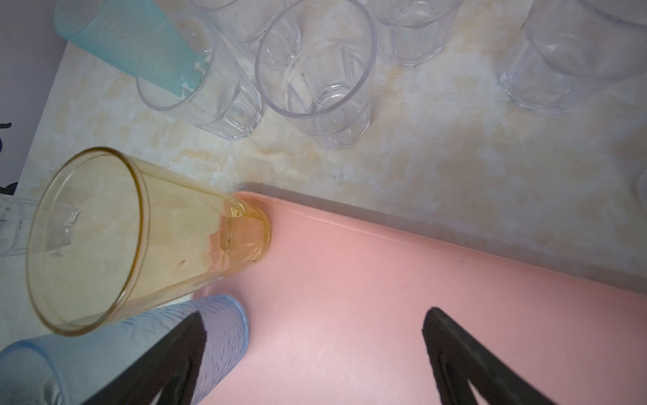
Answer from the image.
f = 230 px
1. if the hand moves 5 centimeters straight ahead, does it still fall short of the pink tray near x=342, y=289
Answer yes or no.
Yes
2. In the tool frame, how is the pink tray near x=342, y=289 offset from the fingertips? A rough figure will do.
Right by 3 centimeters, down by 8 centimeters and forward by 8 centimeters
